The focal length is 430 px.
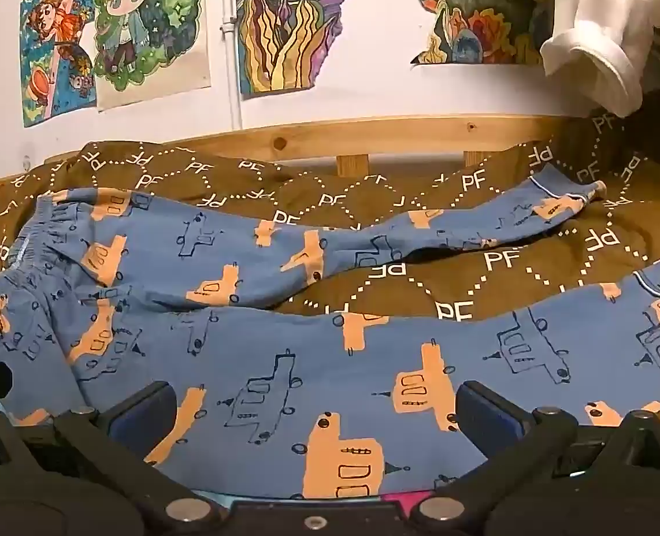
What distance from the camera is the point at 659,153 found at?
14.73 inches

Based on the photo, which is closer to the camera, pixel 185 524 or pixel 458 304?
pixel 185 524

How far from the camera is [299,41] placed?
0.658m

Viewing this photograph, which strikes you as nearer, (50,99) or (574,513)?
(574,513)

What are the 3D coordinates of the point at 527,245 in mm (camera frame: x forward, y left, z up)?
(379, -187, 23)

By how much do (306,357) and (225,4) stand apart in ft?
2.143

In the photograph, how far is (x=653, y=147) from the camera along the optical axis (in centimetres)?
38.3

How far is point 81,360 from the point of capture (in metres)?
0.332

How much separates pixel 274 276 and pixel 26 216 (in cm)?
33.2

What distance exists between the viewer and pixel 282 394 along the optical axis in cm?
29.4

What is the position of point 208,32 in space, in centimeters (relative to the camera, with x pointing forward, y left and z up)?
(67.4, 21.5, 42.6)

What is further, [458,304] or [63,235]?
[63,235]

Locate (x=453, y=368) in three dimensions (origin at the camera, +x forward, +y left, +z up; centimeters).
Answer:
(30.1, -9.0, -7.2)

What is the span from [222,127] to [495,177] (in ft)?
1.551

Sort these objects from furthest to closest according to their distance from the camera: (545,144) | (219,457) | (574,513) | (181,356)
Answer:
(545,144), (181,356), (219,457), (574,513)

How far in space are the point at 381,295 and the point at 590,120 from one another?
36.8cm

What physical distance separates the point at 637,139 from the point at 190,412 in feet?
1.805

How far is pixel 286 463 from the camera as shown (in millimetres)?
221

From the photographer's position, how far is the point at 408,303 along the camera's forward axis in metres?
0.353

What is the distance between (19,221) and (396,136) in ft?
1.737

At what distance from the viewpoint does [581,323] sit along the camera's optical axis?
290mm

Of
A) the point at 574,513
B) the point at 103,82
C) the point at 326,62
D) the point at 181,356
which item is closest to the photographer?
the point at 574,513

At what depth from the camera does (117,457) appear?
0.067m
